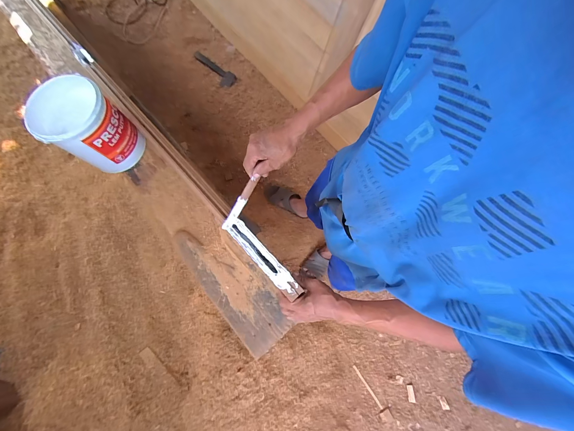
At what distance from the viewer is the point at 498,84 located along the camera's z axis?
167 millimetres

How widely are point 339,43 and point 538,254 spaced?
1172 millimetres

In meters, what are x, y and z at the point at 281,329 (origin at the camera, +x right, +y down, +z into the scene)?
(-0.013, 0.274, 0.585)

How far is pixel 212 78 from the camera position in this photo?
4.913 ft

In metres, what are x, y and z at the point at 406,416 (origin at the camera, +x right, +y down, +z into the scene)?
(0.566, 0.947, 1.151)

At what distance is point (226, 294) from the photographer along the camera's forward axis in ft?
1.999

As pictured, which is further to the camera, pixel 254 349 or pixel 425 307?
pixel 254 349

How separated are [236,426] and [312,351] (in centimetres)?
40.5

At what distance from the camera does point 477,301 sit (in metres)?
0.244

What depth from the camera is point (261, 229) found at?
1284mm

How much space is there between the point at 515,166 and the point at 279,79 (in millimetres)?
1499

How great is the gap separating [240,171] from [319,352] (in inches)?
40.04

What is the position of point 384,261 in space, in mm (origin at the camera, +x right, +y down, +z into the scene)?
(158, 74, 396)

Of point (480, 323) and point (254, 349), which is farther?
point (254, 349)

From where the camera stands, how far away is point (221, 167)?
1.407 meters

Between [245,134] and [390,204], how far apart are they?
1327mm

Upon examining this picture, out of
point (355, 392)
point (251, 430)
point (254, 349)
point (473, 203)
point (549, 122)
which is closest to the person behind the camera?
point (549, 122)

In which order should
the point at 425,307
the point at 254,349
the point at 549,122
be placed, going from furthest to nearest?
1. the point at 254,349
2. the point at 425,307
3. the point at 549,122

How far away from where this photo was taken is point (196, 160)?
1.401 meters

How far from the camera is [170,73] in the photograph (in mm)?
1454

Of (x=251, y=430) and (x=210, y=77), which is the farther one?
(x=210, y=77)

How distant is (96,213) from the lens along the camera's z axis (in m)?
0.834

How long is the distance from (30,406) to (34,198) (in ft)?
2.014
